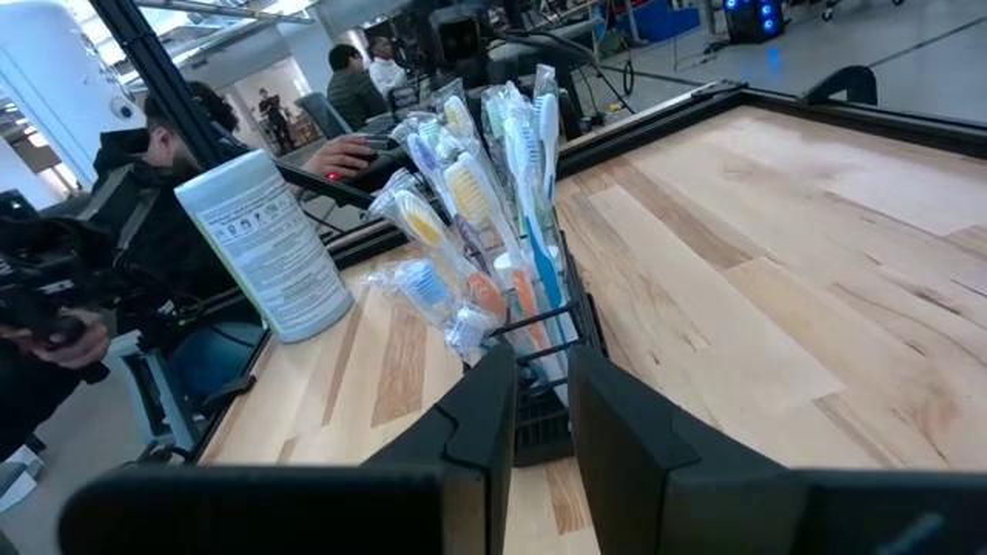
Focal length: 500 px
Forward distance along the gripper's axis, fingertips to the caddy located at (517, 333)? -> Close to 13.0 cm.
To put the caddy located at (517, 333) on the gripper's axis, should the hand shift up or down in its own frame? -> It's down.
